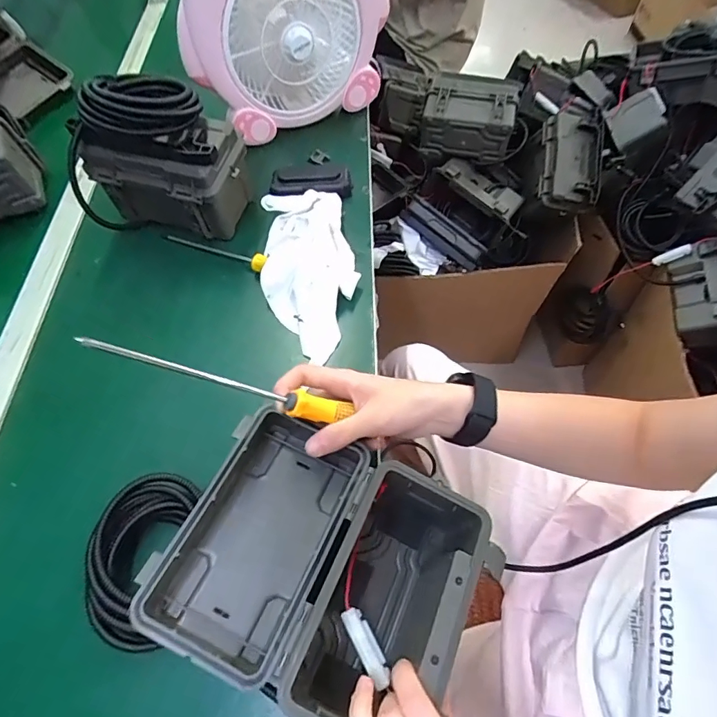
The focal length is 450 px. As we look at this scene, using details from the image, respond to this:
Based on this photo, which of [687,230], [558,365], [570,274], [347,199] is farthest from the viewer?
[558,365]

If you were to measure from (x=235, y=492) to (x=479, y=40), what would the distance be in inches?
77.90

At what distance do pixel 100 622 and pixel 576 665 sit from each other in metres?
0.403

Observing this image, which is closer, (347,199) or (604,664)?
(604,664)

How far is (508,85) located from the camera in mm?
789

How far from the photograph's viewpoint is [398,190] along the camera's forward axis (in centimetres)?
88.2

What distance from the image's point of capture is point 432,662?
30.1cm

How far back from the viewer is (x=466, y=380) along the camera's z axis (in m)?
0.411

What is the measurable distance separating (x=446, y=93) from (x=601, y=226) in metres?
0.365

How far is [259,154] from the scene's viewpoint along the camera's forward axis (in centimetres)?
64.1

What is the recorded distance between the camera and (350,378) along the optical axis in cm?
37.8

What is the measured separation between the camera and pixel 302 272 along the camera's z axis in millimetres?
514

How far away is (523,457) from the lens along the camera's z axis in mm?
417

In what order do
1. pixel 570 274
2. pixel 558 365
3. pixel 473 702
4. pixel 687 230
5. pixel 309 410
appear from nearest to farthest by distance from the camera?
pixel 309 410 → pixel 473 702 → pixel 687 230 → pixel 570 274 → pixel 558 365

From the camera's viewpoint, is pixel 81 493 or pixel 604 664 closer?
pixel 604 664

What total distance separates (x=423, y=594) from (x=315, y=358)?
254 millimetres

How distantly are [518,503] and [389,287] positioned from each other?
1.487 feet

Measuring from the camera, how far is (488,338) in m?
1.011

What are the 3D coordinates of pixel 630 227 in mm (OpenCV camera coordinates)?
(492, -237, 820)

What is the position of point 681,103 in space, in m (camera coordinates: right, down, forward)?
(0.572, -0.452, 0.802)

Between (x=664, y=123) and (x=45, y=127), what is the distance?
0.989m

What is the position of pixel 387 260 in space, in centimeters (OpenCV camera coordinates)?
(5.4, -17.9, 83.0)

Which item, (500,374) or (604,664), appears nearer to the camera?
(604,664)
